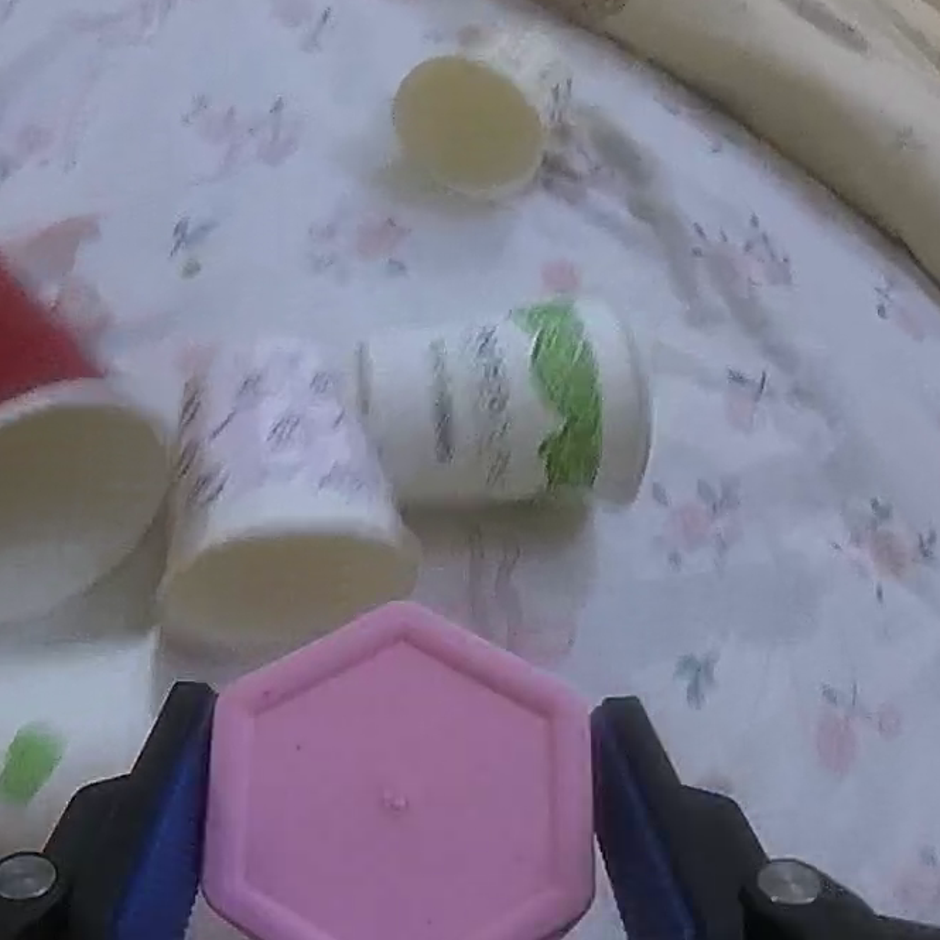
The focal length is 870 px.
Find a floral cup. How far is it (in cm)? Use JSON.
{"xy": [280, 492], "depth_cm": 21.4}
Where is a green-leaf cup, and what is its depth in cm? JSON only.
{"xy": [506, 421], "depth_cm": 25.4}
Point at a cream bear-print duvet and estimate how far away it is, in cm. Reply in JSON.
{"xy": [895, 12], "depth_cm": 46.1}
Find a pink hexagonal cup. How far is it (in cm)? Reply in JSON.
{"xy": [400, 810], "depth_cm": 10.2}
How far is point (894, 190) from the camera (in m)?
0.39
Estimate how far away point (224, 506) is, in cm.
21.3
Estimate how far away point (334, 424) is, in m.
0.24
